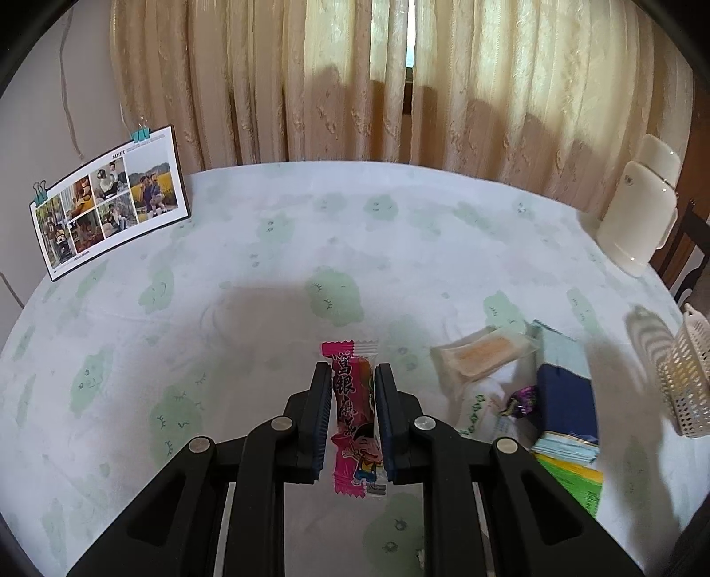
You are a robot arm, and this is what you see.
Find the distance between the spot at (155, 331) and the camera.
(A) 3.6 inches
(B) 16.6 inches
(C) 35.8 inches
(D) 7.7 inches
(D)
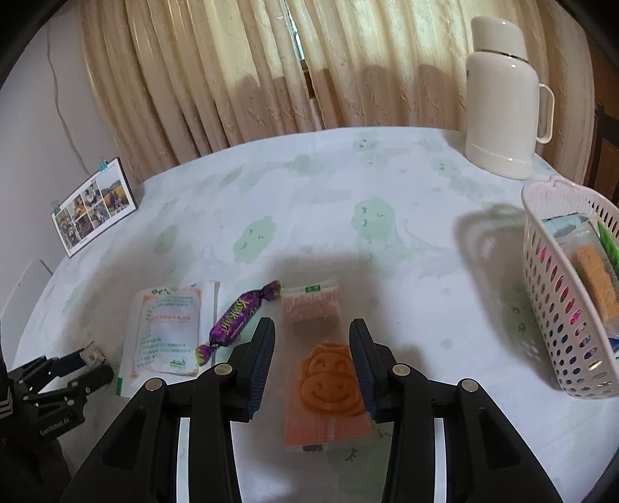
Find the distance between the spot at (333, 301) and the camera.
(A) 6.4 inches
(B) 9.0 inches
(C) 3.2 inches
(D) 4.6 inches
(A)
